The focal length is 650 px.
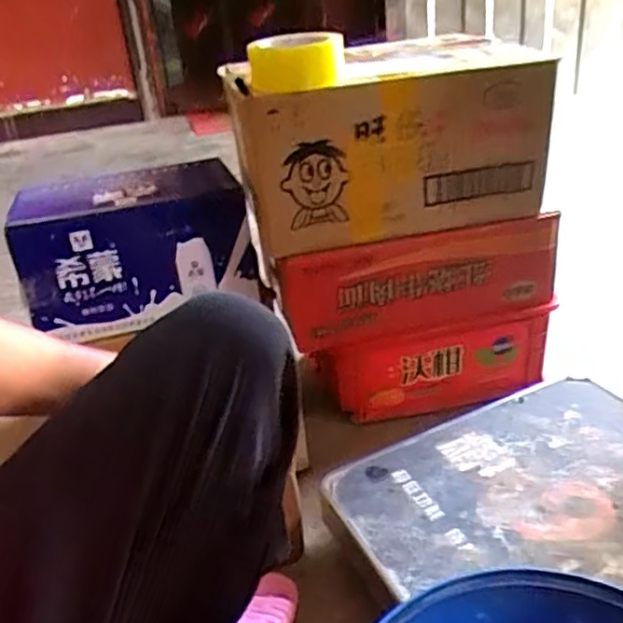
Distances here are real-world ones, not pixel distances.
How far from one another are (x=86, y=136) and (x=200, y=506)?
259.6 cm

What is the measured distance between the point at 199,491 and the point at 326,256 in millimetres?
452

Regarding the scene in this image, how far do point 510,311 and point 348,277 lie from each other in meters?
0.26

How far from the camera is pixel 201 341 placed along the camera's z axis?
43.4 centimetres

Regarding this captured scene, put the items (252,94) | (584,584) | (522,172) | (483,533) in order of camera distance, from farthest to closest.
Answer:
(522,172) > (252,94) > (483,533) > (584,584)

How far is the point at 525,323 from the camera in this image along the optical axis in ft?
3.11

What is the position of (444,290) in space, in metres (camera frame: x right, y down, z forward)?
(0.181, -0.029, 0.885)

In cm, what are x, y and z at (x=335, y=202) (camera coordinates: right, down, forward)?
(3.0, -13.6, 81.5)

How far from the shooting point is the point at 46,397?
1.606 ft

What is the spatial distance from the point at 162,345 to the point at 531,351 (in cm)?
69.2

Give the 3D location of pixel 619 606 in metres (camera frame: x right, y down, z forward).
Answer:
(0.199, 0.190, 0.418)

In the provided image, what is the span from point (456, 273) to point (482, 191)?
4.42 inches

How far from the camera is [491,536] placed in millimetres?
672

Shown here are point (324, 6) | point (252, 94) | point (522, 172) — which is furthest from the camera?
point (324, 6)

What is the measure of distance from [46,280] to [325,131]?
1.344 feet

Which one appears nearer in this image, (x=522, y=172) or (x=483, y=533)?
(x=483, y=533)

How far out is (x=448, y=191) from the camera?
2.768 ft

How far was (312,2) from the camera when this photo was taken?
258.6 cm

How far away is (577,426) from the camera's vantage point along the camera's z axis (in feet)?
2.61

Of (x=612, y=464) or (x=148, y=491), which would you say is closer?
(x=148, y=491)

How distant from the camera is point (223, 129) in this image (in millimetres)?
2377

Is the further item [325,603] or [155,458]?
[325,603]

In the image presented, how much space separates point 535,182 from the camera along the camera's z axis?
2.782 ft
